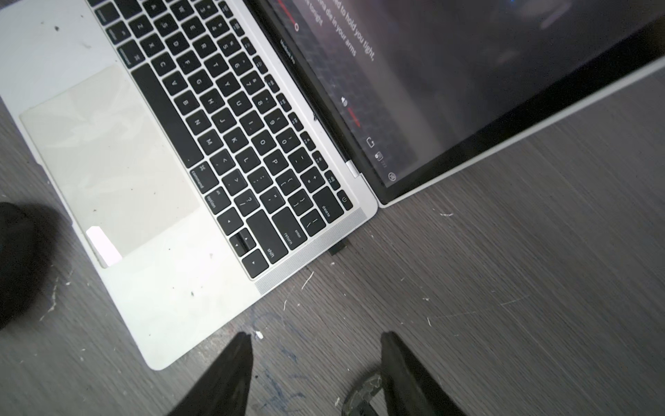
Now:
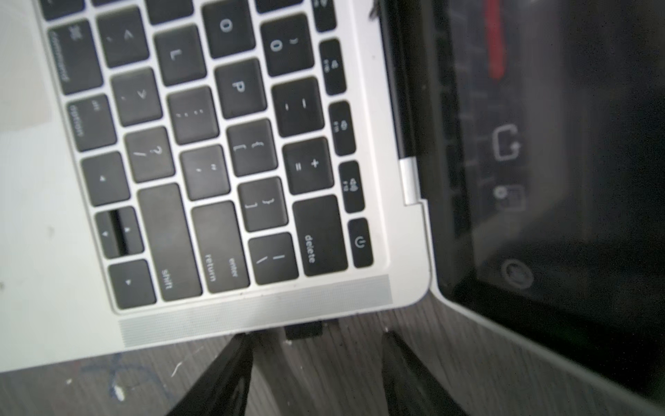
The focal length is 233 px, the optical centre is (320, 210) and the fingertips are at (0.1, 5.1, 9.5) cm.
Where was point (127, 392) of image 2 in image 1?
[263, 331]
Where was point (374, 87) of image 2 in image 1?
[325, 142]
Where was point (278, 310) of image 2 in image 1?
[323, 243]
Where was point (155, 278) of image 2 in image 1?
[265, 255]
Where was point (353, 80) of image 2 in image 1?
[317, 142]
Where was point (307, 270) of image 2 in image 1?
[328, 221]
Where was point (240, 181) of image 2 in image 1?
[288, 197]
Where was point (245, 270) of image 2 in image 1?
[303, 232]
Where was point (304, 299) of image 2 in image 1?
[331, 233]
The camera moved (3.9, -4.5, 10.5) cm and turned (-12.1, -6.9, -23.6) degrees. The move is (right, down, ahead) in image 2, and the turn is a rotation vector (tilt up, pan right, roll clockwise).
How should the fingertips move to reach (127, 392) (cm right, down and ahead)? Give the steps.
In image 1: (263, 331)
Lens distortion: small
Without the rotation = (263, 331) rotated by (12.1, 6.9, 23.6) degrees = (265, 249)
Shift in y = 249 − 392 = -143 px
Pixels from centre = 249 − 210 = 39 px
Depth = (focal length × move down − pixels from centre × move ahead) ÷ shift = (233 × (-4.5) − 39 × 10.5) ÷ (-143) = (-1048.5 − 409.5) ÷ (-143) = -1458 ÷ (-143) = 10.2 cm
Right of the camera ≈ -8.5 cm
Down from the camera ≈ 7.5 cm
From the fingertips = (right, down, depth) − fingertips = (-8.5, 7.5, 10.2) − (0.1, 5.1, 9.5) = (-8.6, 2.4, 0.7) cm
Would closing now pinch that exact spot? no
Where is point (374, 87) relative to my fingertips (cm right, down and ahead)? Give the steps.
In image 1: (325, 142)
Lens distortion: small, but non-square pixels can throw off triangulation
Estimated depth ≈ 7.9 cm
Right of the camera ≈ 1.9 cm
Down from the camera ≈ -3.9 cm
From the fingertips = (right, down, depth) − fingertips = (1.9, -3.9, 7.9) − (0.1, 5.1, 9.5) = (1.8, -9.0, -1.6) cm
Would closing now pinch that exact spot? no
